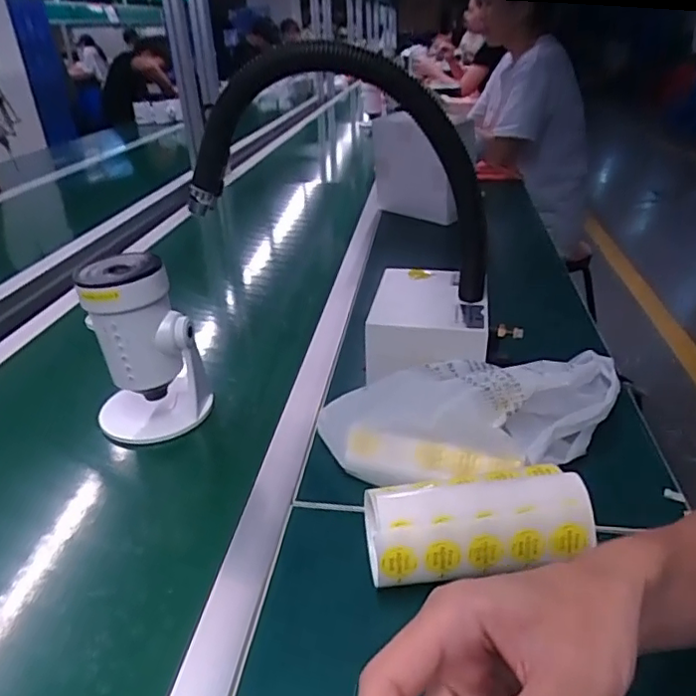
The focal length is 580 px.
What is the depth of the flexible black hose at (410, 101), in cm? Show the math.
Opposite edges: (205, 126), (485, 219)
Actual size ≈ 30.1 cm
Apparent size = √((485 - 205)² + (219 - 126)²) = 295 px
Distance from the camera = focal length · actual size / apparent size = 580 · 30.1 / 295 = 59.2 cm
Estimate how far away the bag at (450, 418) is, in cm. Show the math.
Opposite edges: (316, 431), (615, 402)
Actual size ≈ 29.1 cm
Apparent size = √((615 - 316)² + (431 - 402)²) = 300 px
Distance from the camera = focal length · actual size / apparent size = 580 · 29.1 / 300 = 56.3 cm
